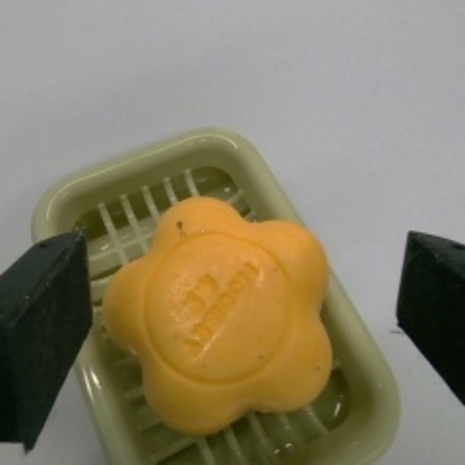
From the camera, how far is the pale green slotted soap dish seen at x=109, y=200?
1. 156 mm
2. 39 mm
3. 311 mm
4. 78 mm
1. 156 mm
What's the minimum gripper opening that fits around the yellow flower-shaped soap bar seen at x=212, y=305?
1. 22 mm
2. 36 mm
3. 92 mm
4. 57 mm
4. 57 mm
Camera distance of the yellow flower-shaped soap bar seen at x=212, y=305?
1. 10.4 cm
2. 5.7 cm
1. 10.4 cm
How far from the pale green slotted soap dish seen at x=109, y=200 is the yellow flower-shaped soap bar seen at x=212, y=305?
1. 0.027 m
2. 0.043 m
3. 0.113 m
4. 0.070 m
4. 0.070 m
